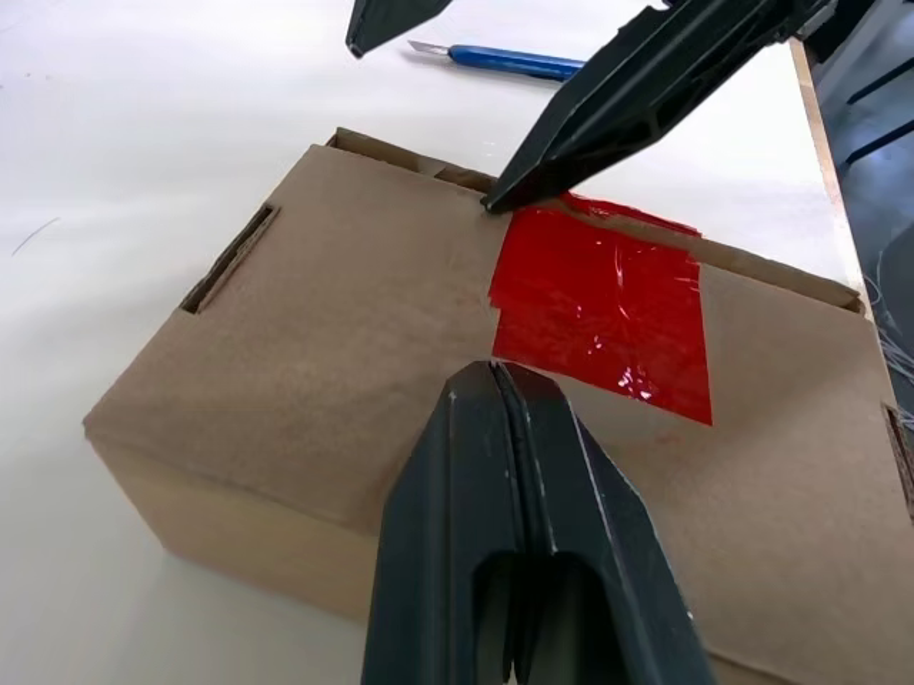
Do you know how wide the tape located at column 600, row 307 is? 5 cm.
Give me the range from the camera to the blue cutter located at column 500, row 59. 29 cm.
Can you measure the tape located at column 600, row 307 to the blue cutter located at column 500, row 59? 22 cm.
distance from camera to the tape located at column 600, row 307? 12 cm.
